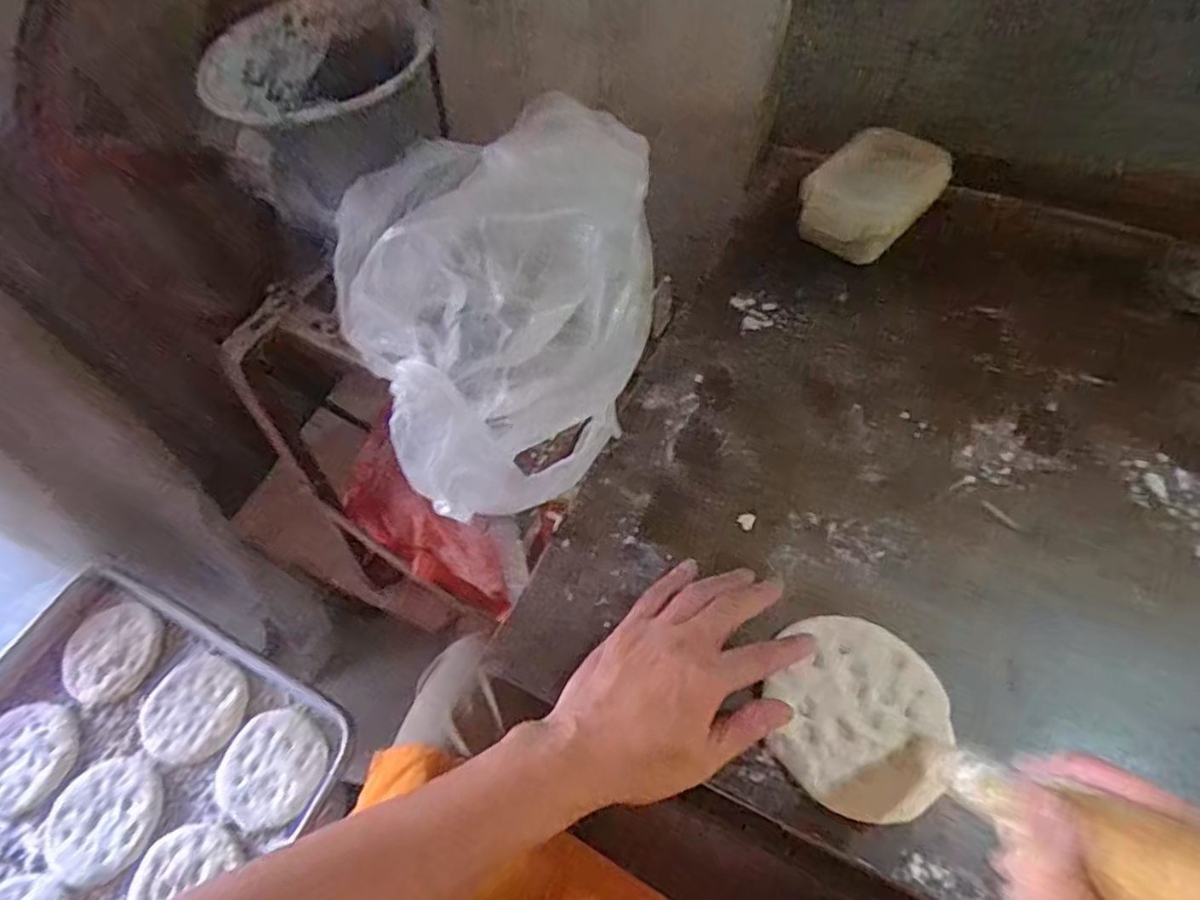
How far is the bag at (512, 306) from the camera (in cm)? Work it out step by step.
Edge pixels: (534, 101), (532, 509)
Actual size ≈ 23.3 cm
Size in pixels = √((534 − 532)² + (509 − 101)²) = 408 px
Focal length ≈ 660 px
Distance from the camera = focal length × actual size ÷ size in pixels = 660 × 23.3 ÷ 408 = 37.7 cm
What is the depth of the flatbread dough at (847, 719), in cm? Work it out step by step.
Edge pixels: (858, 617), (859, 822)
Actual size ≈ 12.2 cm
Size in pixels = √((859 − 858)² + (822 − 617)²) = 205 px
Distance from the camera = focal length × actual size ÷ size in pixels = 660 × 12.2 ÷ 205 = 39.3 cm
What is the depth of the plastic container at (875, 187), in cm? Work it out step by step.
Edge pixels: (921, 138), (814, 245)
Actual size ≈ 13.5 cm
Size in pixels = √((921 − 814)² + (245 − 138)²) = 151 px
Distance from the camera = focal length × actual size ÷ size in pixels = 660 × 13.5 ÷ 151 = 59.0 cm
